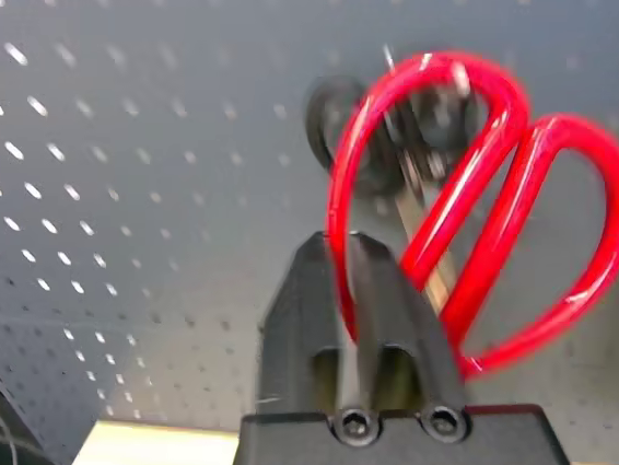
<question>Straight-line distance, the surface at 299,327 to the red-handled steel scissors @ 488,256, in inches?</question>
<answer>2.1</answer>
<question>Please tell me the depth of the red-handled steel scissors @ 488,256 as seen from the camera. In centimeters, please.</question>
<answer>10.6</answer>
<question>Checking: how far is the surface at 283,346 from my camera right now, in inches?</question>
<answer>3.3</answer>
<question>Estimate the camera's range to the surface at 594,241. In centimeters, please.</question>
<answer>20.2</answer>
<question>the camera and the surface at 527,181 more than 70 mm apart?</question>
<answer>yes</answer>
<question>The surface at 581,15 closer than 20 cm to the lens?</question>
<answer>yes</answer>
